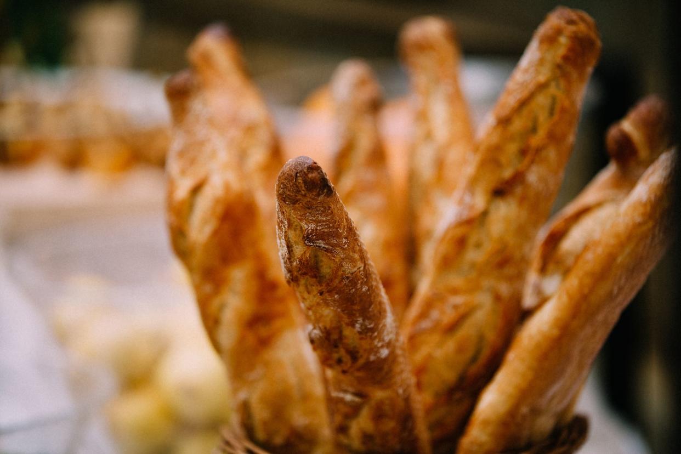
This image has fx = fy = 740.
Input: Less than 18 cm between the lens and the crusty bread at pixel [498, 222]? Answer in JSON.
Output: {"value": false}
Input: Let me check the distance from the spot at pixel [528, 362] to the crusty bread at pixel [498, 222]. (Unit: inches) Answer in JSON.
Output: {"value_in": 3.4}
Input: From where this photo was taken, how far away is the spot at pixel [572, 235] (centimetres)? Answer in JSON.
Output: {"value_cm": 46.9}
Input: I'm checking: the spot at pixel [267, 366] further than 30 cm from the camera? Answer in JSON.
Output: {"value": true}
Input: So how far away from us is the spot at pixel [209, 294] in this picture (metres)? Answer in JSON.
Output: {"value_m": 0.449}
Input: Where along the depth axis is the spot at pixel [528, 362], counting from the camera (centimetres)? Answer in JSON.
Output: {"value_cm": 41.9}
